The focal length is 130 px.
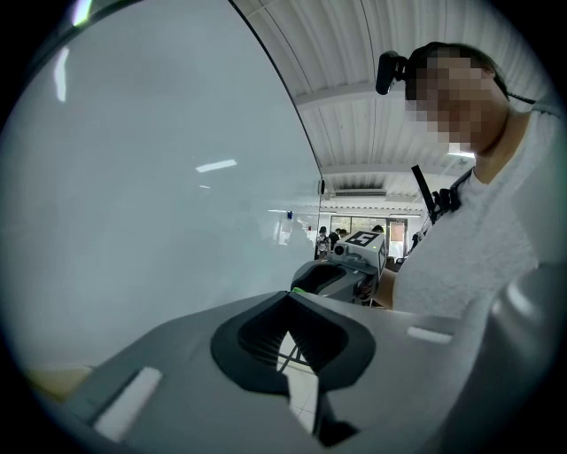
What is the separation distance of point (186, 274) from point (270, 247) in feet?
0.783

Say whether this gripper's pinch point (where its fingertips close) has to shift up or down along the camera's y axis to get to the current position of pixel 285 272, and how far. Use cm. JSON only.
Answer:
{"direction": "down", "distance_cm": 12.0}

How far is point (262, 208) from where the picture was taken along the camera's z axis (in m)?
0.328

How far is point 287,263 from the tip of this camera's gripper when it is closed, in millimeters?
399

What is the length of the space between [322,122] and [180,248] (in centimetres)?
287.8

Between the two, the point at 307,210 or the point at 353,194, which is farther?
the point at 353,194

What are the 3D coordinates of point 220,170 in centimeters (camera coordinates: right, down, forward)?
(-11.0, -9.4, 20.4)

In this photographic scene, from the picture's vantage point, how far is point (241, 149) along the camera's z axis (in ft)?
0.800

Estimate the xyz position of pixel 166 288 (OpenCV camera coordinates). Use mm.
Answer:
(-154, 81, 131)

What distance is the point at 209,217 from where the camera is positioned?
0.635 ft

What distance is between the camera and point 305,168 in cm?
68.0

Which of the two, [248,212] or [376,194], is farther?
[376,194]

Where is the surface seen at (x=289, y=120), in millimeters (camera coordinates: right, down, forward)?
(17, -434, 462)

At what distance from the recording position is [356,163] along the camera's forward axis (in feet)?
10.264

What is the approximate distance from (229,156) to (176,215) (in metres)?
0.139

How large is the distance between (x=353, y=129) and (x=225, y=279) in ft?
9.931

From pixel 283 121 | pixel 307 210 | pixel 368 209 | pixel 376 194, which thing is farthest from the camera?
pixel 368 209

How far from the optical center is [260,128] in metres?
0.296

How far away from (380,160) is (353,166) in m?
0.703

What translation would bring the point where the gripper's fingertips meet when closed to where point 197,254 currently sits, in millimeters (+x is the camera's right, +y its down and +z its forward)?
(-139, -12, 66)

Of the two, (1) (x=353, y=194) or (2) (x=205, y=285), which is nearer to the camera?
(2) (x=205, y=285)

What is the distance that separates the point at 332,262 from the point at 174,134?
0.309 metres

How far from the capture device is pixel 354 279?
16.4cm

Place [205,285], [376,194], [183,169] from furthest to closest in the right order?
[376,194] → [205,285] → [183,169]

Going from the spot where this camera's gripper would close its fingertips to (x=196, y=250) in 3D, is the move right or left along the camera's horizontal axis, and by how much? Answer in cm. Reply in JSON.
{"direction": "left", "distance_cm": 13.9}

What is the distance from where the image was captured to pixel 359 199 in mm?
4636

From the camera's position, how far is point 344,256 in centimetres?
21.7
